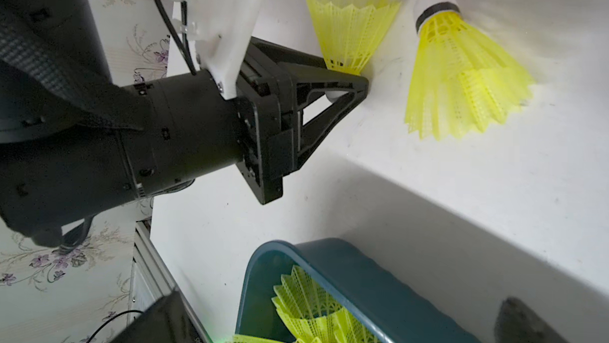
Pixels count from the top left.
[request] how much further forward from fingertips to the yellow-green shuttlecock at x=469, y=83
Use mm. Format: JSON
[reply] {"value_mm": 116}
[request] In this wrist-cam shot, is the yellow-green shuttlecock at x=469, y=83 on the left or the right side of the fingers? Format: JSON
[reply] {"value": "right"}
